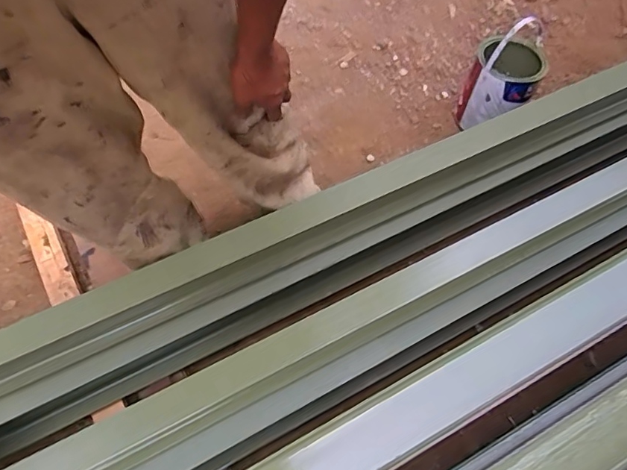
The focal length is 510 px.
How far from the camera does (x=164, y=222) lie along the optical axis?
2.712 feet

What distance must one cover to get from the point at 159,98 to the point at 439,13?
1.263m

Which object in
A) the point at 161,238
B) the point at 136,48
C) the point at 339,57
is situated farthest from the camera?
the point at 339,57

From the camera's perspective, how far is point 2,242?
117.5 centimetres

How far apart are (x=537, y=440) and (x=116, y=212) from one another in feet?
2.258

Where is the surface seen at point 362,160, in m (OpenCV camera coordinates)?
(0.124, -0.192, 1.317)

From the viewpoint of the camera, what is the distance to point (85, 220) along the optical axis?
64.6cm

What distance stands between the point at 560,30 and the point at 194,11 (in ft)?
4.595

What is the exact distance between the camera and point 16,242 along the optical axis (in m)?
1.174

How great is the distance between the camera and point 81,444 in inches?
35.82

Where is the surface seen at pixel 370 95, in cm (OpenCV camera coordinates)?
(15.4, -39.0, 142.2)

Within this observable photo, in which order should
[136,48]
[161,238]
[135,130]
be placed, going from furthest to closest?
[161,238]
[135,130]
[136,48]

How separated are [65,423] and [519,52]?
1.290m

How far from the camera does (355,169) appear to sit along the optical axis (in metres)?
1.308

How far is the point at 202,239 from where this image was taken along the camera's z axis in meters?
0.937

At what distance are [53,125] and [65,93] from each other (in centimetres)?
4.0

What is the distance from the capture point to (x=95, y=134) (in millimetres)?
604

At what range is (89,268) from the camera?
1096mm

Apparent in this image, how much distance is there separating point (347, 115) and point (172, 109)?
79.7cm

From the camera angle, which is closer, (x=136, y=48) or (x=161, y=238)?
(x=136, y=48)

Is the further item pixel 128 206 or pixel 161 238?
pixel 161 238

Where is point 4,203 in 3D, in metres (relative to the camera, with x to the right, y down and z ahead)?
(-0.754, -0.077, 1.219)
